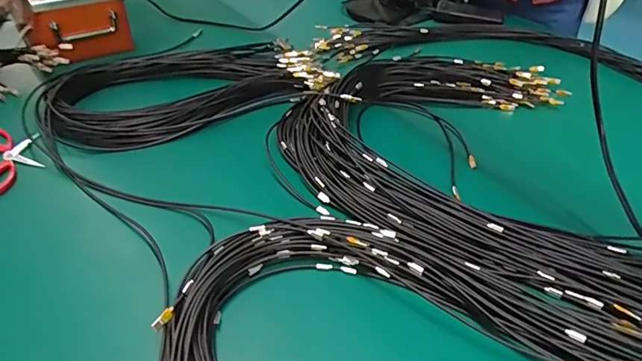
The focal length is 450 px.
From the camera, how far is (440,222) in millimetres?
527

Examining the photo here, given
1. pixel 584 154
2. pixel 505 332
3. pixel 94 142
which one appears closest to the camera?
pixel 505 332

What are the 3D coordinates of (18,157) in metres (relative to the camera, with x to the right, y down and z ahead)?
(-0.420, -0.032, 0.626)

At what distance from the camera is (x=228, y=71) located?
831 mm

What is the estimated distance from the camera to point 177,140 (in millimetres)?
680

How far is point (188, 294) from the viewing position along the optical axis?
1.425 feet

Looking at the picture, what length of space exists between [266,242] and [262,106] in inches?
12.94

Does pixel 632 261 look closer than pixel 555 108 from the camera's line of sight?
Yes

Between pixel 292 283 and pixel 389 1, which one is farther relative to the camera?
pixel 389 1

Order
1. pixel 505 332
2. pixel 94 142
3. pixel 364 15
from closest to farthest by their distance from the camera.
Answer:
1. pixel 505 332
2. pixel 94 142
3. pixel 364 15

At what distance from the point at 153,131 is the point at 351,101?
0.306 metres

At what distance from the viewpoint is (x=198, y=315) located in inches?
16.53

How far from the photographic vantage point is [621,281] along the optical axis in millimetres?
467

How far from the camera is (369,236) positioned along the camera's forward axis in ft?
1.647

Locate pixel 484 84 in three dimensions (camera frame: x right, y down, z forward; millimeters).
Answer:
(291, -170, 801)

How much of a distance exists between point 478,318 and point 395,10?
33.49 inches

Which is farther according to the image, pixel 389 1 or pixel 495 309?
pixel 389 1

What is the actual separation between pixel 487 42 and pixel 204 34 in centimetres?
64.0

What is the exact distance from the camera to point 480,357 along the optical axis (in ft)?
1.398

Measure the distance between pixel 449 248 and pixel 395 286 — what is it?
0.275 feet

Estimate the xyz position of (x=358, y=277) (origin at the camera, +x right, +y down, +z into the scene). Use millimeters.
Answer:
(40, 104, 482)

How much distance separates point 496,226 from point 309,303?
8.98 inches

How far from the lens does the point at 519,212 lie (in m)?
0.634
